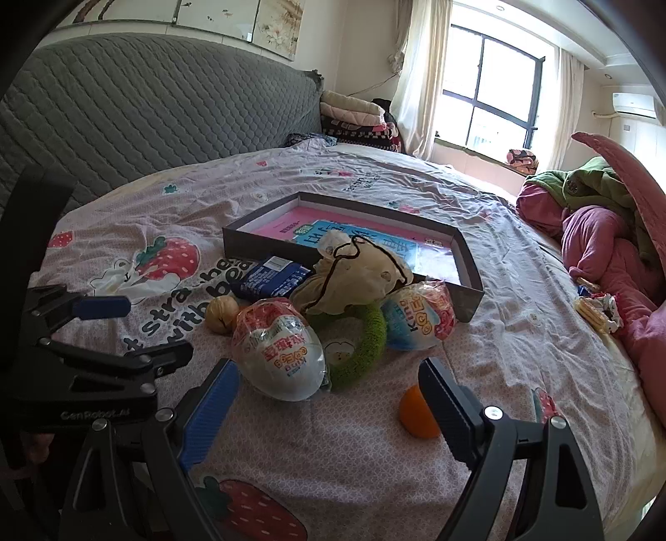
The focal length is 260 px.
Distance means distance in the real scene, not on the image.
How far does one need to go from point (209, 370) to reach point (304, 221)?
0.987ft

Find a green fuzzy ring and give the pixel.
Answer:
[366,346]

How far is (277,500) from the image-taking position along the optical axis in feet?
0.349

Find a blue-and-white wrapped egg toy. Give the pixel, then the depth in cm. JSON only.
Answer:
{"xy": [416, 316], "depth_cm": 18.1}

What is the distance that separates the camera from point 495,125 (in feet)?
7.699

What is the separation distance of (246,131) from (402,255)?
104.9 centimetres

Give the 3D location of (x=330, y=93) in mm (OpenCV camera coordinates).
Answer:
(3, -1568, 1584)

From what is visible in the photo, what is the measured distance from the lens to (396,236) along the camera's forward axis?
15.61 inches

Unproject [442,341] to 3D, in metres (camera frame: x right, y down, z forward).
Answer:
(0.103, 0.046, 0.217)

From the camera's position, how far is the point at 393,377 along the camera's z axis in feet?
0.602

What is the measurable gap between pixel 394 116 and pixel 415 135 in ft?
0.974

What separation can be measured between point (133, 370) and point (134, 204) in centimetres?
45.9

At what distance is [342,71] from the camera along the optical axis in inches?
81.58

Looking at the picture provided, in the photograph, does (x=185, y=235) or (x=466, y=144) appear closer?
(x=185, y=235)

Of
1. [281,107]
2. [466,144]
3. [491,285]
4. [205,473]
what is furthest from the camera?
[466,144]

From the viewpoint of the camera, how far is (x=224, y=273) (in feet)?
0.806

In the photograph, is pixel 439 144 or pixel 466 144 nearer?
pixel 439 144

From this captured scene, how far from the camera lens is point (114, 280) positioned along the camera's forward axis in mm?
232

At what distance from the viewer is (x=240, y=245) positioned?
282 mm
